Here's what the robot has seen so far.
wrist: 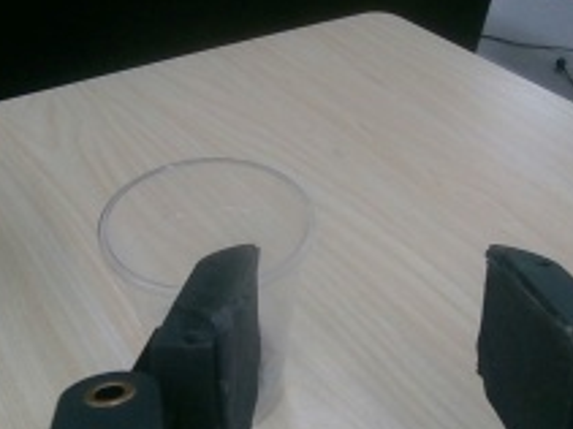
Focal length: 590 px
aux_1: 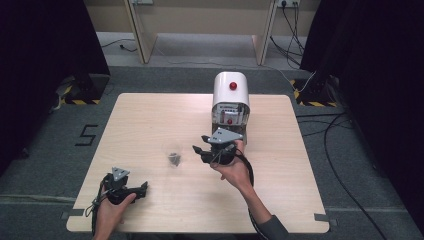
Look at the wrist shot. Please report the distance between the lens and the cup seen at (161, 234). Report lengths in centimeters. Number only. 22.2
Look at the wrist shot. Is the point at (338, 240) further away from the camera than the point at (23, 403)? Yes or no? Yes
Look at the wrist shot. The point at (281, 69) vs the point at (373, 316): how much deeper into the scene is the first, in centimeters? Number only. 20.7
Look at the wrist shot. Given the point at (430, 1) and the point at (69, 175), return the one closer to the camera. point at (69, 175)
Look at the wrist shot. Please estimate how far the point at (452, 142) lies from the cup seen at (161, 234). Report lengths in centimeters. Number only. 25.6
